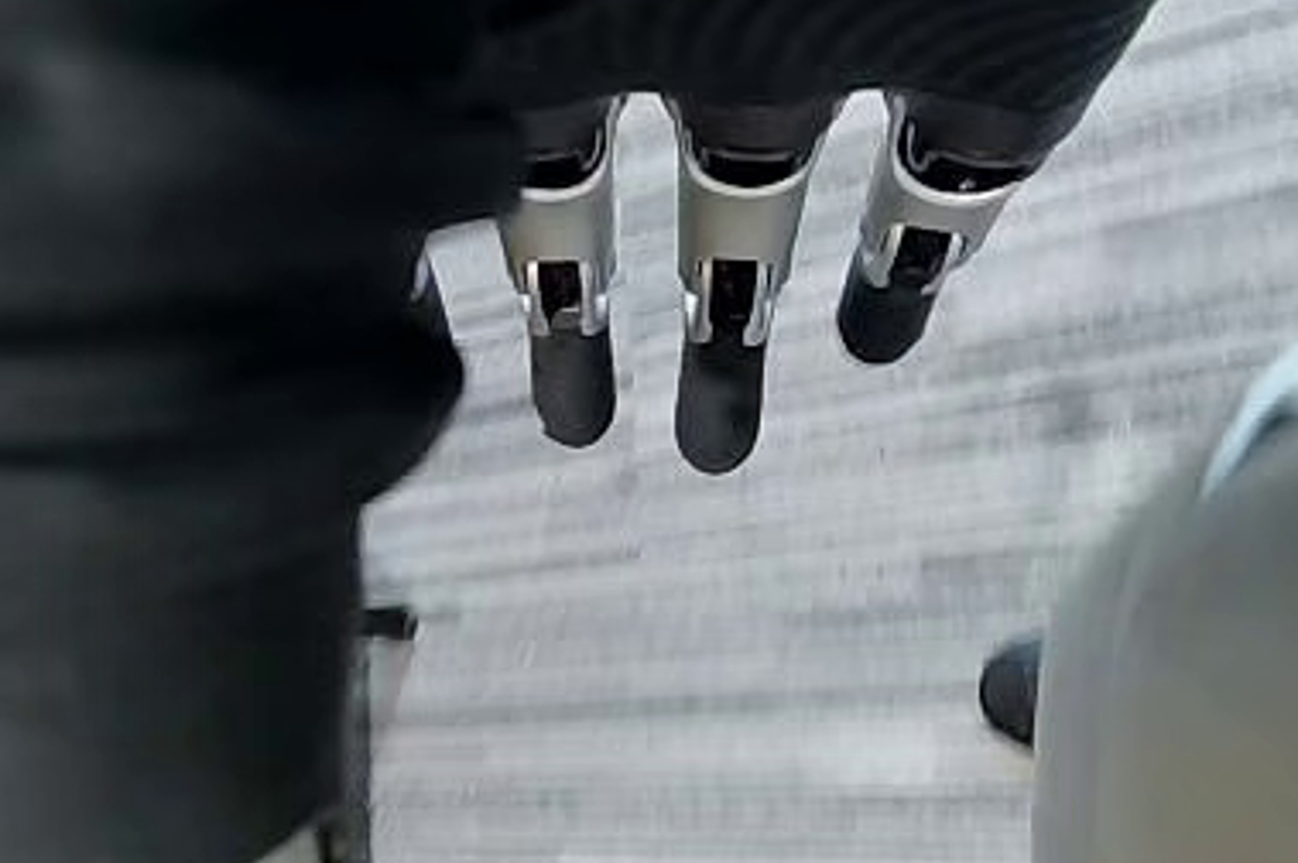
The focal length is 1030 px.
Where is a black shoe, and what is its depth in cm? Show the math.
Location: (1012, 669)
Endpoints: (1005, 736), (1013, 640)
Size in the image = √((1013 − 1005)² + (736 − 640)²) = 96 px
Actual size ≈ 5.0 cm
Distance from the camera = focal length × actual size / size in the image = 1030 × 5.0 / 96 = 53.6 cm
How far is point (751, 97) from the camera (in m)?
0.077
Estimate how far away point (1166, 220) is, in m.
0.529
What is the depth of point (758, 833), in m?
0.599
